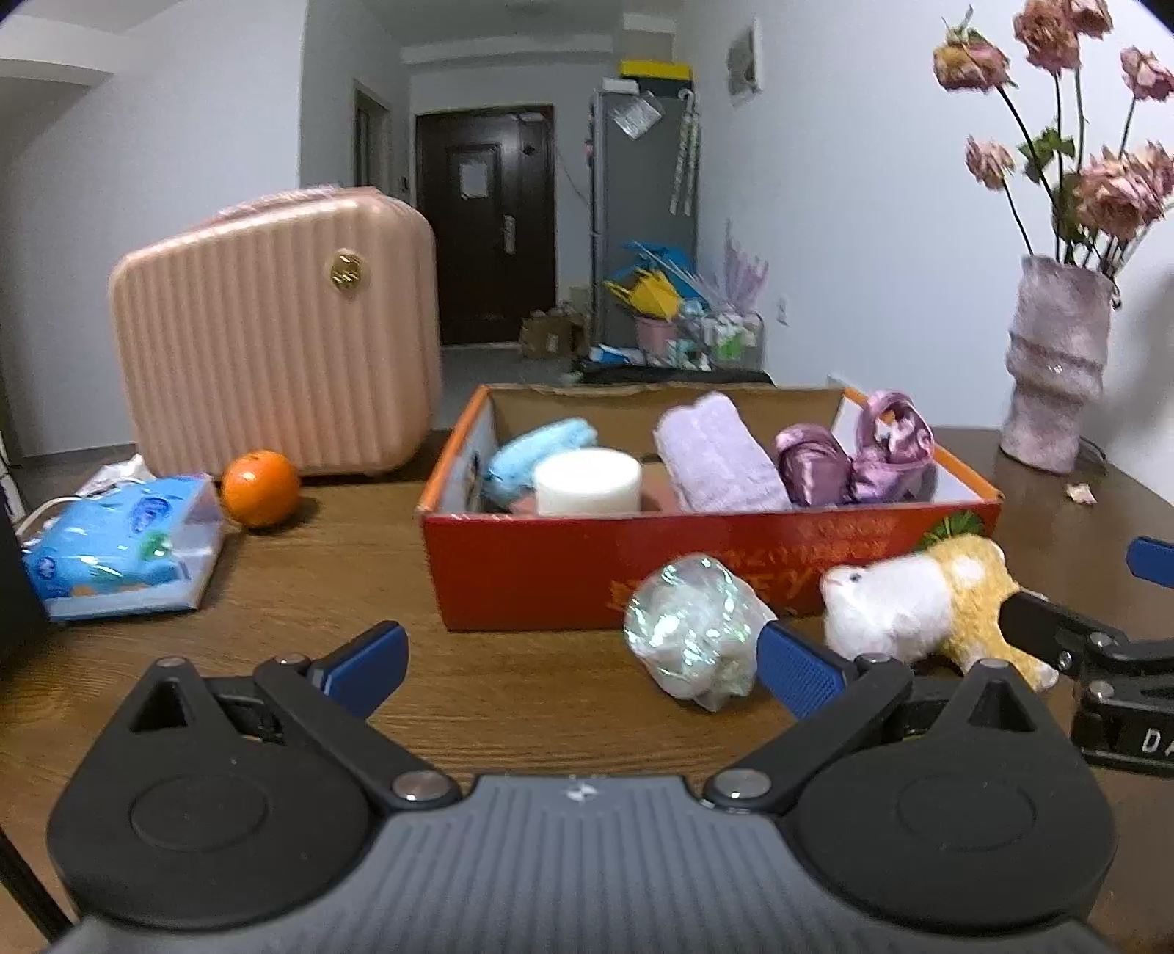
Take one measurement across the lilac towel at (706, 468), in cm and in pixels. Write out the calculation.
Actual size ≈ 5.4 cm
Endpoints: (673, 483), (760, 446)
Size in the image = √((760 - 673)² + (483 - 446)²) = 95 px
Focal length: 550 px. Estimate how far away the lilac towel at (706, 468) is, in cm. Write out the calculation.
Distance from the camera = focal length · actual size / size in the image = 550 · 5.4 / 95 = 31.3 cm
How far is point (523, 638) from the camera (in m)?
0.276
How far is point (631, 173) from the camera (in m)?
2.567
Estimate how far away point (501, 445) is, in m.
0.472
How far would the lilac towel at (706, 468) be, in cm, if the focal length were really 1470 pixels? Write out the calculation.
Distance from the camera = focal length · actual size / size in the image = 1470 · 5.4 / 95 = 83.6 cm
